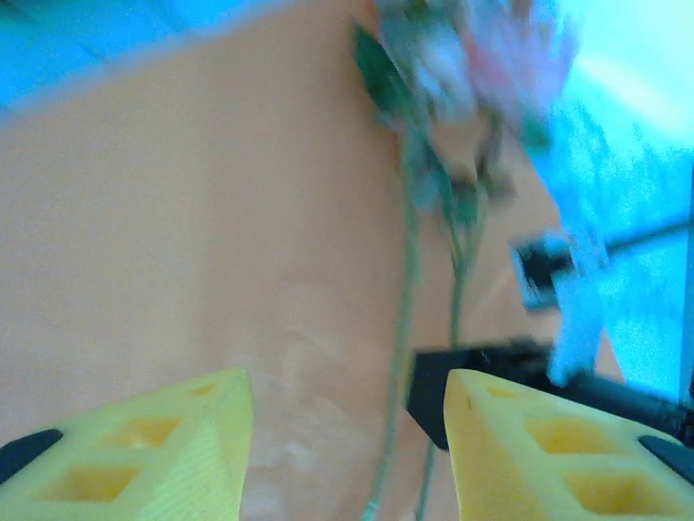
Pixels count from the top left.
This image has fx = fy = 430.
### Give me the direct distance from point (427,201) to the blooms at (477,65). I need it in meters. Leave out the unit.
0.099

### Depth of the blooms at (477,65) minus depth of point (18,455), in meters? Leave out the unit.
0.230

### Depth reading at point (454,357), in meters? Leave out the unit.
0.227

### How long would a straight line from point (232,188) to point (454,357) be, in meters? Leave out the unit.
0.156

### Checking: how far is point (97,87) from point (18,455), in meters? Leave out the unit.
0.204

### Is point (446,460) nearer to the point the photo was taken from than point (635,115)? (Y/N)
Y

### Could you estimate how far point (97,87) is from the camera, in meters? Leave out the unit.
0.210

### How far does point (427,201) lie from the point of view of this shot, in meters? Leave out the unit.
0.322

